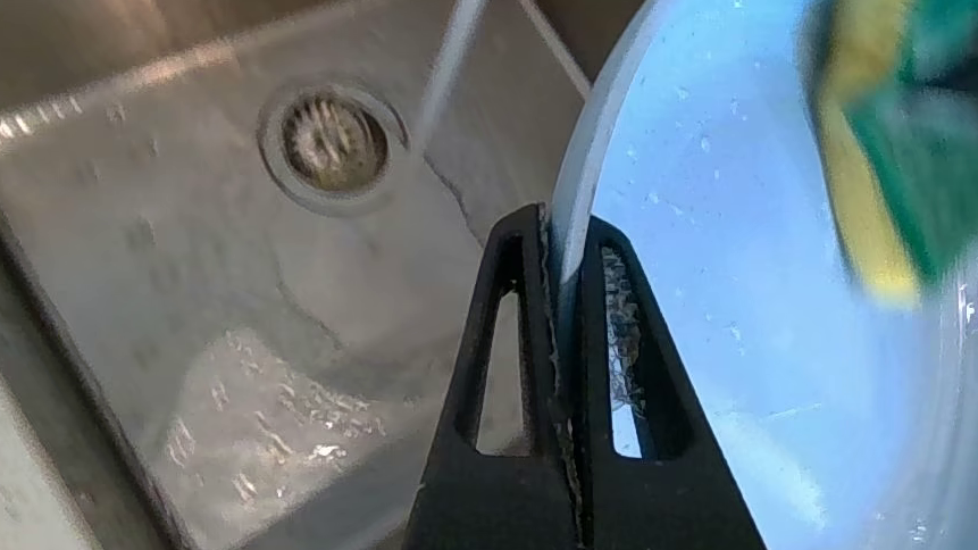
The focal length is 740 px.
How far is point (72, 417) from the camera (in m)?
0.374
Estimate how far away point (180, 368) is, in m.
0.476
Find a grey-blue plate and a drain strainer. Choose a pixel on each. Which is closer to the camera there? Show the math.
Grey-blue plate: at (877, 406), depth ≈ 19.6 cm
Drain strainer: at (332, 135), depth ≈ 56.2 cm
Comparison: 19.6 < 56.2
Closer to the camera: grey-blue plate
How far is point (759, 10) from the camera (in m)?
0.163
